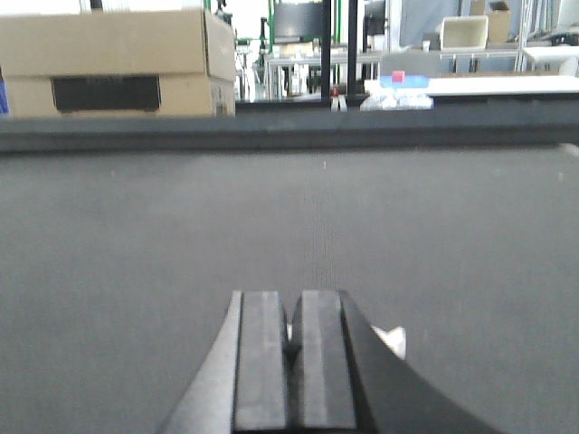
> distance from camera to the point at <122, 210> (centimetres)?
About 68.4 centimetres.
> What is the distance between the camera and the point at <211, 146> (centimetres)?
Roughly 99.5 centimetres from the viewpoint.
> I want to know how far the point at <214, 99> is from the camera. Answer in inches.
Close to 40.3 inches.
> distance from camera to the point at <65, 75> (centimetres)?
98.5 centimetres from the camera.
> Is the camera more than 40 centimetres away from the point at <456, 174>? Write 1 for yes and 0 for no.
1
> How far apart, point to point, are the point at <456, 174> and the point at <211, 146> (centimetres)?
It's about 51.7 centimetres.
